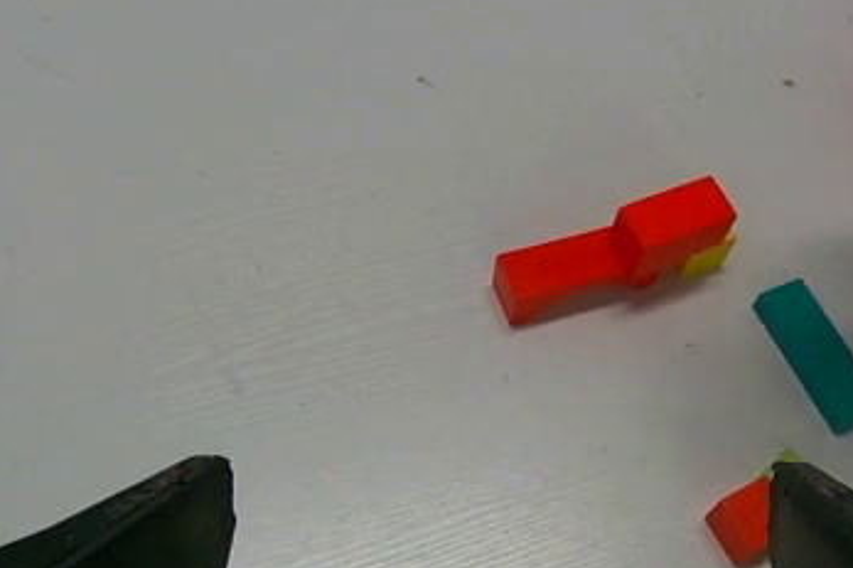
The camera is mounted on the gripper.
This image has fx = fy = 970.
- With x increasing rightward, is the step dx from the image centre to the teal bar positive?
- Yes
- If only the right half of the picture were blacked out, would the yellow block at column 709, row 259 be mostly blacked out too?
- Yes
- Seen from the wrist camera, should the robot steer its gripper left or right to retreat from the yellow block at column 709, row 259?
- Left
